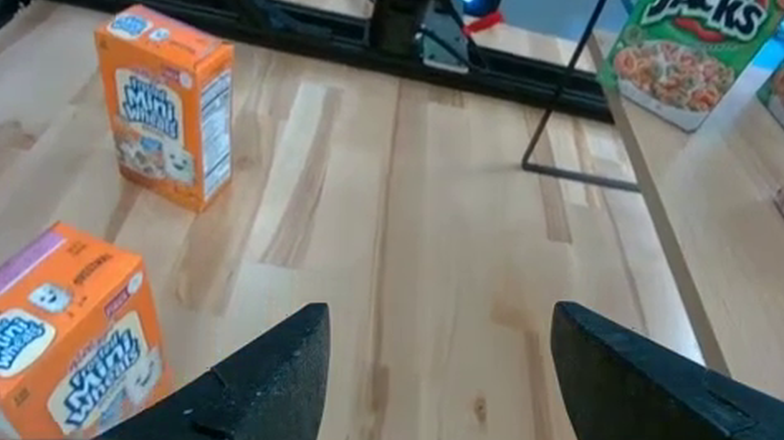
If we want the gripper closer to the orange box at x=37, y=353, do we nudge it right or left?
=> left
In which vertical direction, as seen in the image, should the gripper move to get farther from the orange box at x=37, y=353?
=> up
